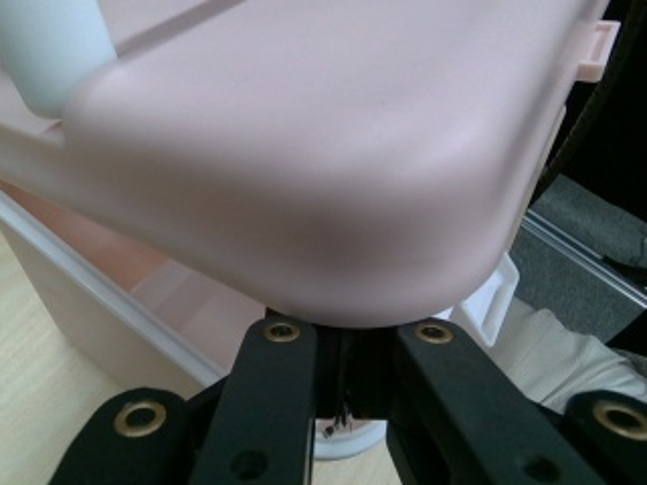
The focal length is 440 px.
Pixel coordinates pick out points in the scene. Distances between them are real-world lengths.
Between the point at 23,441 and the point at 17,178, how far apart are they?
0.519 ft

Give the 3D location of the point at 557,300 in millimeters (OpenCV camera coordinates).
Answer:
(673, 167, 1314)

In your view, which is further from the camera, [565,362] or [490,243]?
[565,362]

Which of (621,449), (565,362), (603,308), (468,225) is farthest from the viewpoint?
(603,308)

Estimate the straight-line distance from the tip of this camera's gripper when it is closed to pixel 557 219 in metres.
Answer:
1.593

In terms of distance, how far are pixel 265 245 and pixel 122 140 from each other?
0.112 ft

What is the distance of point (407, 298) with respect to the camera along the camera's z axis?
77mm

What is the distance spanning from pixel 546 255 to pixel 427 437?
1.493m

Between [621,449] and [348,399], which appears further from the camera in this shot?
[348,399]

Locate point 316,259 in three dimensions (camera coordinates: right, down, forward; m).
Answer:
(-0.001, 0.003, 0.074)

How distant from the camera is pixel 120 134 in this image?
8.0cm

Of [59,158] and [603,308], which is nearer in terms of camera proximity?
[59,158]

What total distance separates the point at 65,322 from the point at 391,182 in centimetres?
18.8

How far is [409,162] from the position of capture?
0.225 ft

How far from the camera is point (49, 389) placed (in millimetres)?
211

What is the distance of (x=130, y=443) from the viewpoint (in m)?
0.052

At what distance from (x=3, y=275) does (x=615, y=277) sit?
5.317ft

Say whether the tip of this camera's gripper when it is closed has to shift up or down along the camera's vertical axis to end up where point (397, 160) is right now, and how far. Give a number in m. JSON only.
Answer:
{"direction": "up", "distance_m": 0.020}

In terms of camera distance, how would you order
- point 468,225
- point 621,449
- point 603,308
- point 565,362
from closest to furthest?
1. point 621,449
2. point 468,225
3. point 565,362
4. point 603,308

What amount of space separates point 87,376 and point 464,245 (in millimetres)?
216

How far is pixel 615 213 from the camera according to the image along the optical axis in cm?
161.4

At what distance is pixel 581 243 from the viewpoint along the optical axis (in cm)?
147.2

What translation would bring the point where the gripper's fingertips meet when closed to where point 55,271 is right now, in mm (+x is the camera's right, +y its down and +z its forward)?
(-89, 2, 23)

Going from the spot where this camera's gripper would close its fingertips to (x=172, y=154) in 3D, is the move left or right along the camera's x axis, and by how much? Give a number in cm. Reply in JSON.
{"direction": "left", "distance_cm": 2.8}

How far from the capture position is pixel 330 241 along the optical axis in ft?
0.235

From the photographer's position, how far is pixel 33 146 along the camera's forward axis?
0.091m

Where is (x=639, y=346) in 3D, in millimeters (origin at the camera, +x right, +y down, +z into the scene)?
(351, 116, 511)
